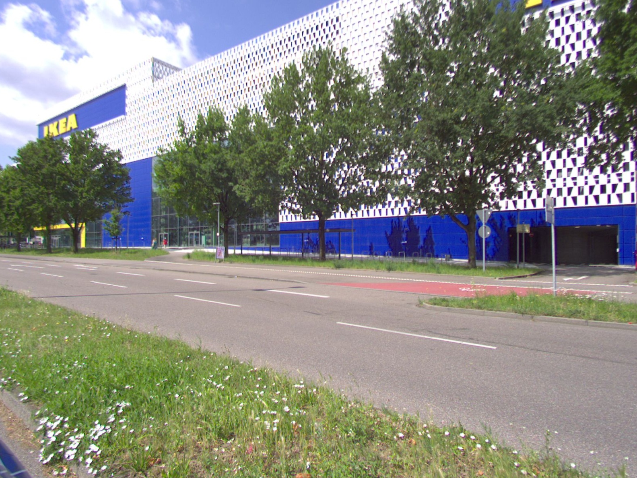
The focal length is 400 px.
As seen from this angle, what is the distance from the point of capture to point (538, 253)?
46.5 meters

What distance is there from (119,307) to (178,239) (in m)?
56.9

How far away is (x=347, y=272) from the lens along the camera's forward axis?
22.8 meters

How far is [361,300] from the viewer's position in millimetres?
12277

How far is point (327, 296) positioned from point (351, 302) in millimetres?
1395

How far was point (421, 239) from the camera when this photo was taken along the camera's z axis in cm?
4019

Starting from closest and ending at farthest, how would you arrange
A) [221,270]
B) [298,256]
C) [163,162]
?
[221,270], [163,162], [298,256]

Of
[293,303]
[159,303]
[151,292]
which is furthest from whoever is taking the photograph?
[151,292]

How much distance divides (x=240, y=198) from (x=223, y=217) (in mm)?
6201

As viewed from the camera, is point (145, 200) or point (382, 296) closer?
point (382, 296)

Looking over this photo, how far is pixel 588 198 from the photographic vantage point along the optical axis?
39.2 m

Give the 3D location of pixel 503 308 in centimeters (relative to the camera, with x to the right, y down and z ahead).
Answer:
(444, 163, 983)

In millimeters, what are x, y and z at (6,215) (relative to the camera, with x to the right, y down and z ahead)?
(-40371, -2923, 50479)

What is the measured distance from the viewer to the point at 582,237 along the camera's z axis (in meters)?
39.7

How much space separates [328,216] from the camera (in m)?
28.8

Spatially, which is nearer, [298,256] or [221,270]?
[221,270]

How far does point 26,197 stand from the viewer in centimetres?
4490

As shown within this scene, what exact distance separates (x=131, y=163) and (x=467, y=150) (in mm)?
65504

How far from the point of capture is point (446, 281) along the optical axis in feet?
59.4

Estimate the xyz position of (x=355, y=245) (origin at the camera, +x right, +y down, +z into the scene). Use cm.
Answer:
(406, 72, 4446)

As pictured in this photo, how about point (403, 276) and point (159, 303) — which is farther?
point (403, 276)

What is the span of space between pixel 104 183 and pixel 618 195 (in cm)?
5239

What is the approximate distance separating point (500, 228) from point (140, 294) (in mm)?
32310
